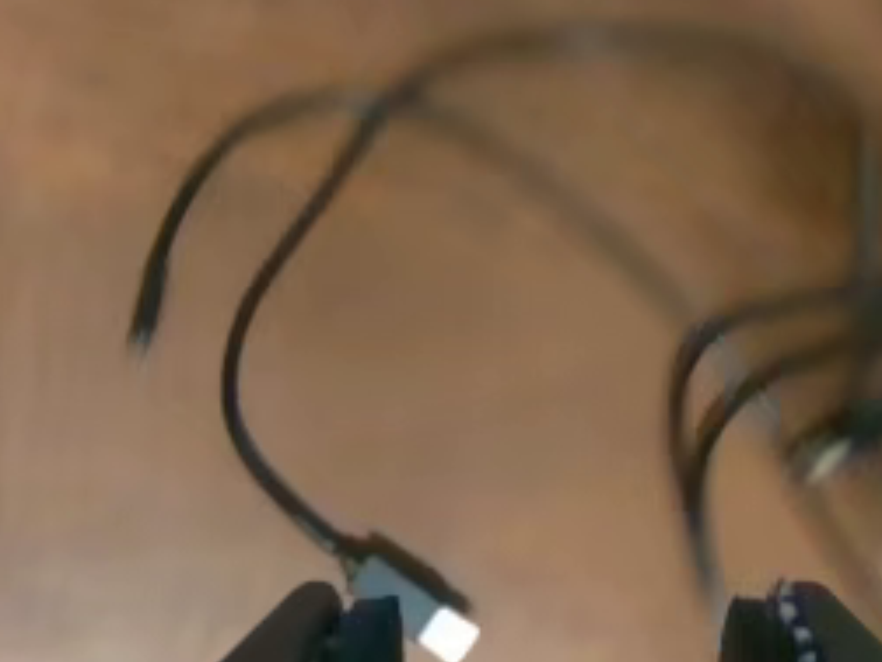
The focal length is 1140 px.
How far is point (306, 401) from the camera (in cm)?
35.3
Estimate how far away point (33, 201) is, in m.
0.346
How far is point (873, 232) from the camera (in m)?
0.416
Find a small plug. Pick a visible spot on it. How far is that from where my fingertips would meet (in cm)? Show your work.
Where the fingertips would meet: pixel (554, 650), depth ≈ 9.5 cm
Small plug: pixel (428, 607), depth ≈ 34.9 cm
Forward = object depth - fingertip depth = 34.9 - 9.5 = 25.4 cm
Right of the fingertips ≈ -4.1 cm
Down from the fingertips ≈ 7.7 cm
Straight-line distance = √(forward² + right² + down²) = √(25.4² + (-4.1)² + 7.7²) = 26.9 cm
